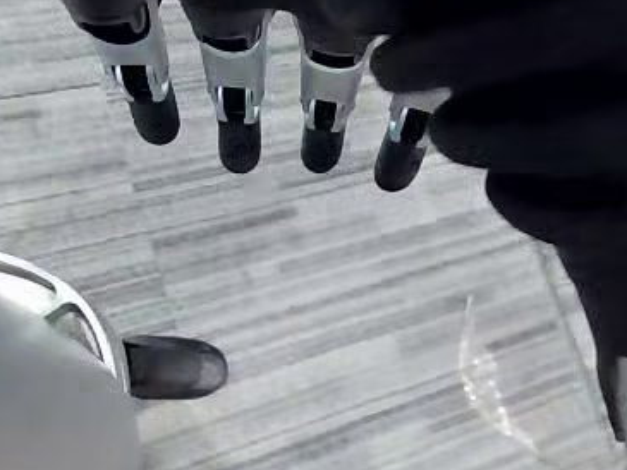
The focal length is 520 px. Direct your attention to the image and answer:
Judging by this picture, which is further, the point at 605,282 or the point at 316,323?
the point at 316,323

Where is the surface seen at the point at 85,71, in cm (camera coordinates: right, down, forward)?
(-26.1, -18.6, 63.0)

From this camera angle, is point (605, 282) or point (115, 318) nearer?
point (605, 282)

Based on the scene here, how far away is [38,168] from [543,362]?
64.4 centimetres

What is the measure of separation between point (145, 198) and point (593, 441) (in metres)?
0.630

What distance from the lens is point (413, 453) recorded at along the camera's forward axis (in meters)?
0.588

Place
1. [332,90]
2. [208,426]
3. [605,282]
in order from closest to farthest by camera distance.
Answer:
[605,282] → [332,90] → [208,426]

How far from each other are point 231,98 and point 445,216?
0.525 metres

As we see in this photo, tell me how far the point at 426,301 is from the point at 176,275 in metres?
0.303

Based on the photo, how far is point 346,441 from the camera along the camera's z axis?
1.892 feet

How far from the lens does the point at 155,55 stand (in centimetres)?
11.9

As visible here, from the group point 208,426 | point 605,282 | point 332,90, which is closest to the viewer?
point 605,282

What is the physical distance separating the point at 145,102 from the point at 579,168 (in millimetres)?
124

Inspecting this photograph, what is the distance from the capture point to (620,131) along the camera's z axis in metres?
0.073

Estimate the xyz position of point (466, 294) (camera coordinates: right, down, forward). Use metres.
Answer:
(0.197, 0.077, 0.658)

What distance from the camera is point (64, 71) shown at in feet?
2.052

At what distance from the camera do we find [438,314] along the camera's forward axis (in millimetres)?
642

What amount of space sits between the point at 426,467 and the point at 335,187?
0.354m

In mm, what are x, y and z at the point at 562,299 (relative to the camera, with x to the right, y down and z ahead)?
(338, 88, 686)

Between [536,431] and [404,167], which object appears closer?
[404,167]

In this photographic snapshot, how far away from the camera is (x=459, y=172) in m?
0.702

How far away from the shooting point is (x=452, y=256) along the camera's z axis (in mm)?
667

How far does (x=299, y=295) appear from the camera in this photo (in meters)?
0.611
